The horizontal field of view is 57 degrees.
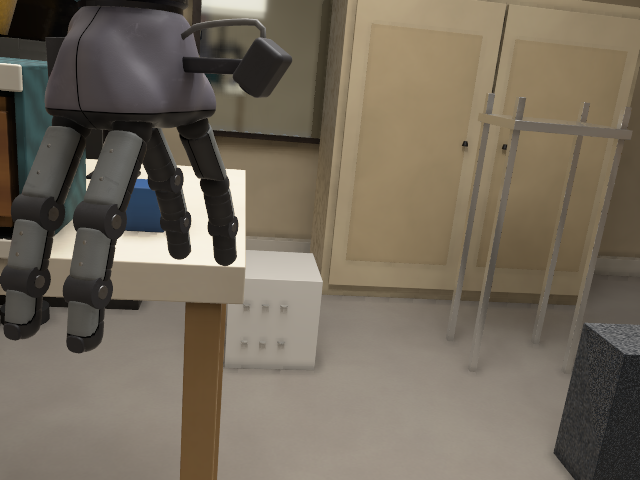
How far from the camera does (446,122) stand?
2483 millimetres

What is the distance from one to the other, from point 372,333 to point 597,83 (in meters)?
1.438

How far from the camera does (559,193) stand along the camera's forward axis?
8.652ft

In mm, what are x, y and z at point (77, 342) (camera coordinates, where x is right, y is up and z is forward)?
(-113, -48, 275)

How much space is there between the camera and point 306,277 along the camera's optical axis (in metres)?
1.923

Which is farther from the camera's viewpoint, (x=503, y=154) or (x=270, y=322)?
(x=503, y=154)

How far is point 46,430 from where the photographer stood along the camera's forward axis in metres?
1.545

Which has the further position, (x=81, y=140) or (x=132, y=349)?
(x=132, y=349)

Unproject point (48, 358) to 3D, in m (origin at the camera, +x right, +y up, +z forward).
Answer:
(-0.877, -0.383, 1.902)

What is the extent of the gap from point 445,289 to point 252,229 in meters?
1.056

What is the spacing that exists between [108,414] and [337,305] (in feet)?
3.796

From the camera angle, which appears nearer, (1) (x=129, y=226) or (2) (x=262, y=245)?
(1) (x=129, y=226)

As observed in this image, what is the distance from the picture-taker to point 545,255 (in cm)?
271.6

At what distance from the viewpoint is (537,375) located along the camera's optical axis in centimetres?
210.4

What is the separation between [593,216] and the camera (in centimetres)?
269.5

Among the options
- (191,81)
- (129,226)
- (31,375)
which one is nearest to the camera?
(191,81)

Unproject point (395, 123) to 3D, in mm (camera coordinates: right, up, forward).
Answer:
(315, 486, 2458)

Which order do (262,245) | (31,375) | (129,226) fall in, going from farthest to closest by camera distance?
(262,245)
(31,375)
(129,226)

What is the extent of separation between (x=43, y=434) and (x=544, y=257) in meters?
2.162

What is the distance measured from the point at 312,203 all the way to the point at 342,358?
1.196 metres

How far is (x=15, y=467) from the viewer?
1.400 m

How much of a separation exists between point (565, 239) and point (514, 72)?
80.4 cm

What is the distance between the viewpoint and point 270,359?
1957 millimetres
